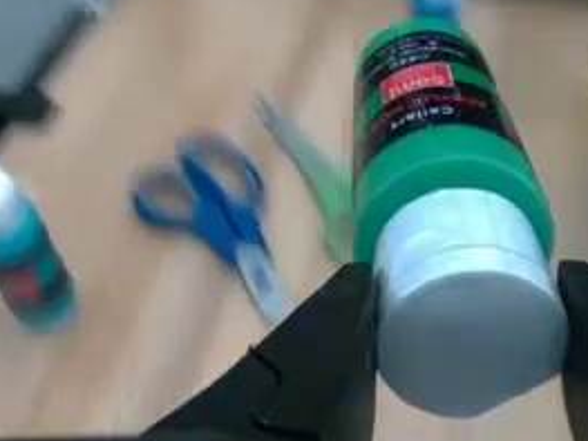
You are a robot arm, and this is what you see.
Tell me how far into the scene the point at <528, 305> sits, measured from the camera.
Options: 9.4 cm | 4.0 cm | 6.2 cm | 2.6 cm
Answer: 9.4 cm
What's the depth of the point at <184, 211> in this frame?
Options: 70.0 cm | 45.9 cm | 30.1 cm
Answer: 45.9 cm
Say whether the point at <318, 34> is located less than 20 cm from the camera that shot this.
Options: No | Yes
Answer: No
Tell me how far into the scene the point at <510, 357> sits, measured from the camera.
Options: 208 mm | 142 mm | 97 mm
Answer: 97 mm
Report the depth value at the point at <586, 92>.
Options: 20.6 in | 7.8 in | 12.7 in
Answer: 20.6 in
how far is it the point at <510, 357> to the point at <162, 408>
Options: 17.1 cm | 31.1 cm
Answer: 31.1 cm
